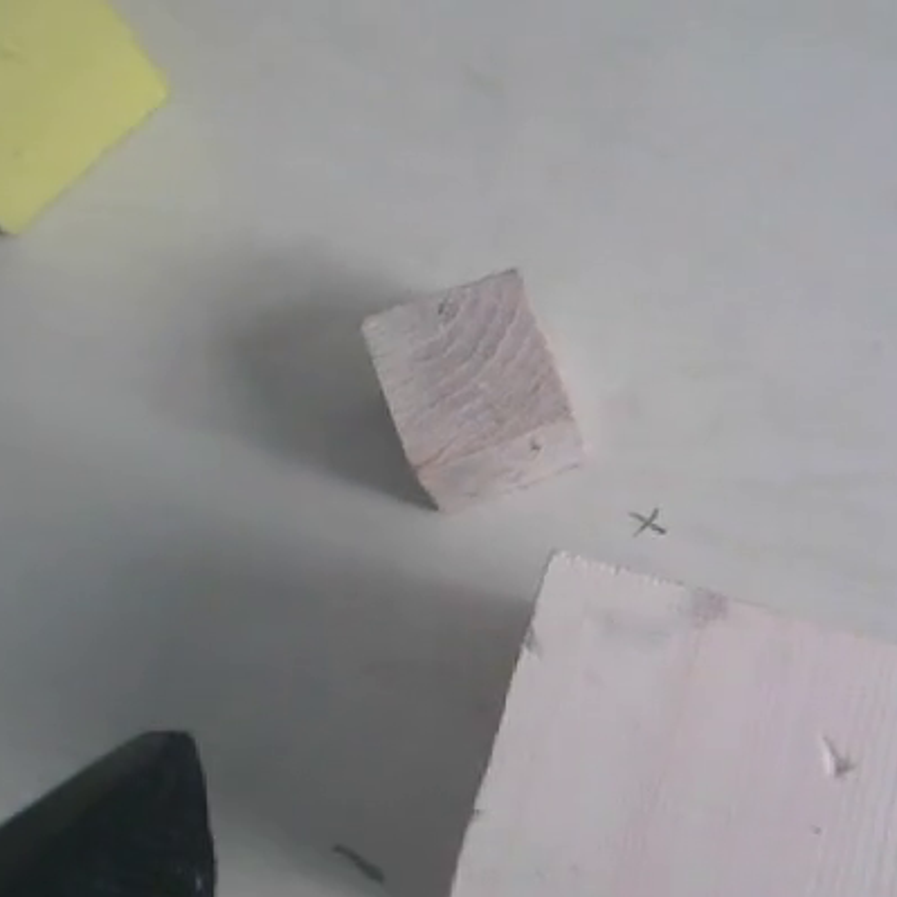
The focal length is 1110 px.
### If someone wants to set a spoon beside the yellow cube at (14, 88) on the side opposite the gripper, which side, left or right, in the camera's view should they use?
Left

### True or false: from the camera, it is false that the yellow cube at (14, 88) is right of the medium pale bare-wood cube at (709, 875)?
True

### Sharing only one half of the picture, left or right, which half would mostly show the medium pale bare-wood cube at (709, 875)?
Right

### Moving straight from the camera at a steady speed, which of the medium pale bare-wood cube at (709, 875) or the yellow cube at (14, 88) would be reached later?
The yellow cube

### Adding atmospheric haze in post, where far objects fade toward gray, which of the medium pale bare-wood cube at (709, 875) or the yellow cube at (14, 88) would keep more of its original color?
The medium pale bare-wood cube

